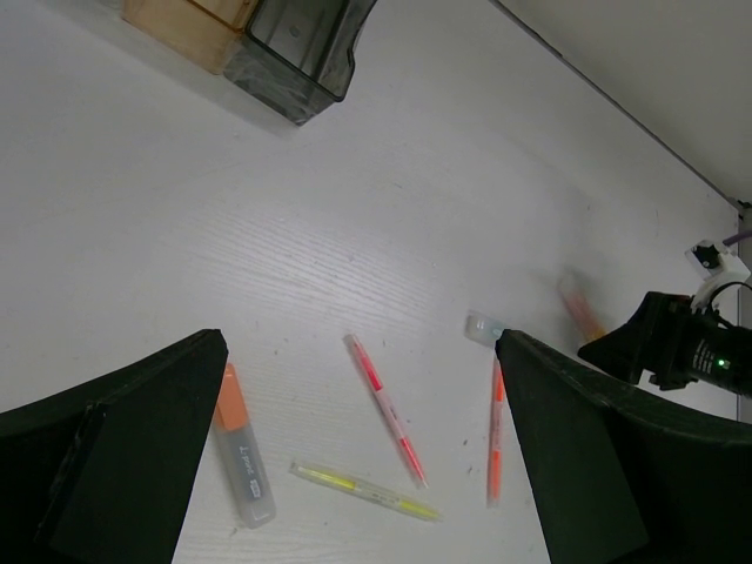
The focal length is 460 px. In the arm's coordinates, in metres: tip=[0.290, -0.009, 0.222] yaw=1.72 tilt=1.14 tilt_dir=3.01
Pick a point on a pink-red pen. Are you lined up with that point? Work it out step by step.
Pink-red pen: pixel (388, 408)
Spot straight below the gripper: (218, 355)
Error right in the image ~ 0.142 m
Error up in the image ~ -0.045 m
Image right, in the arm's axes = (cos(yaw), sin(yaw)) = (cos(1.72), sin(1.72)) = (-0.149, 0.989)
Image up, in the arm's axes = (-sin(yaw), cos(yaw)) = (-0.989, -0.149)
Move = error right * image right + error up * image up = 0.142 * (-0.149, 0.989) + (-0.045) * (-0.989, -0.149) = (0.023, 0.147) m
Target = tip + move = (0.290, -0.009) + (0.023, 0.147) = (0.313, 0.138) m
Distance to move = sqrt(0.023**2 + 0.147**2) = 0.149 m
Lined up (within 0.02 m)? 0.149 >= 0.02, so no
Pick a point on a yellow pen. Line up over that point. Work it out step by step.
Yellow pen: pixel (320, 475)
Spot straight below the gripper: (218, 355)
Error right in the image ~ 0.083 m
Error up in the image ~ -0.093 m
Image right, in the arm's axes = (cos(yaw), sin(yaw)) = (cos(1.72), sin(1.72)) = (-0.149, 0.989)
Image up, in the arm's axes = (-sin(yaw), cos(yaw)) = (-0.989, -0.149)
Move = error right * image right + error up * image up = 0.083 * (-0.149, 0.989) + (-0.093) * (-0.989, -0.149) = (0.080, 0.096) m
Target = tip + move = (0.290, -0.009) + (0.080, 0.096) = (0.370, 0.087) m
Distance to move = sqrt(0.080**2 + 0.096**2) = 0.125 m
Lined up before the move (within 0.02 m)? 0.125 >= 0.02, so no
